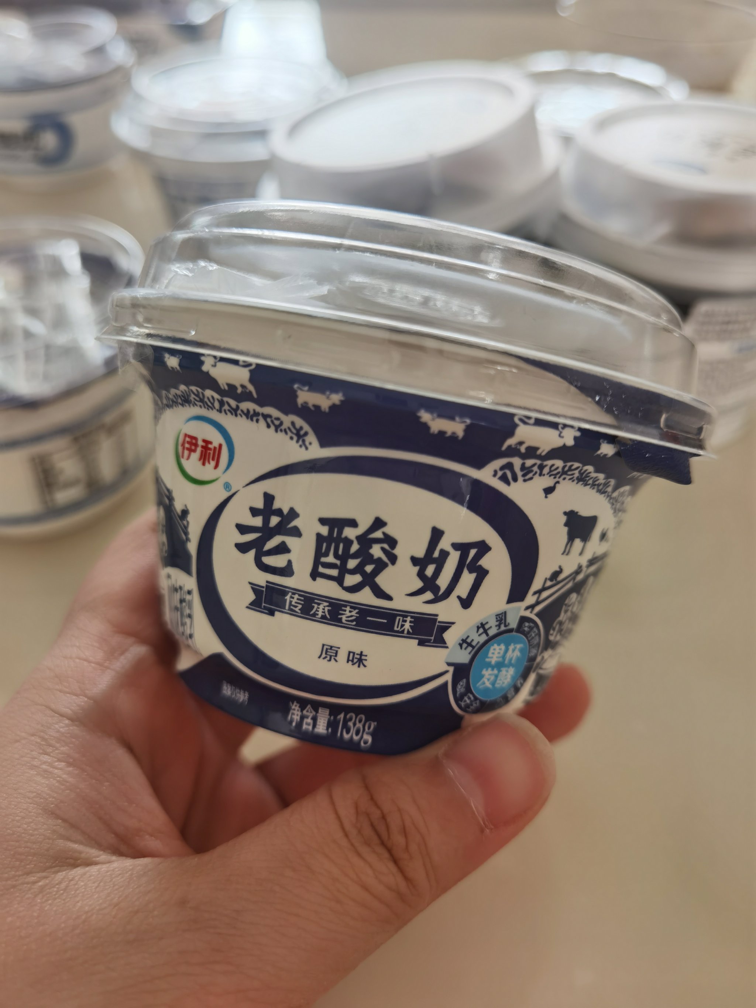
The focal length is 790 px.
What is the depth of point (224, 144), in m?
0.277
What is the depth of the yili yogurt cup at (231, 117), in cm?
31.0
